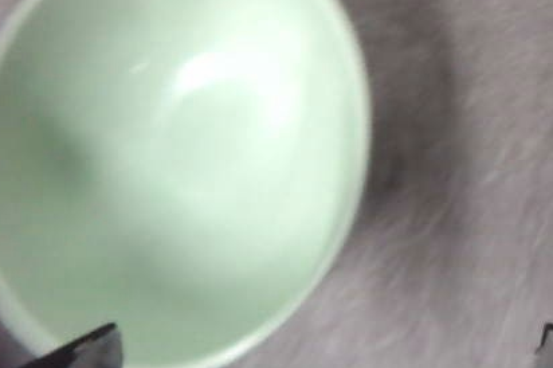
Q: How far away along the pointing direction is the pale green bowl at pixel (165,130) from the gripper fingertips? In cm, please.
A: 12.4 centimeters
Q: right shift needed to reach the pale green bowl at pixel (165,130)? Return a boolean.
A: False
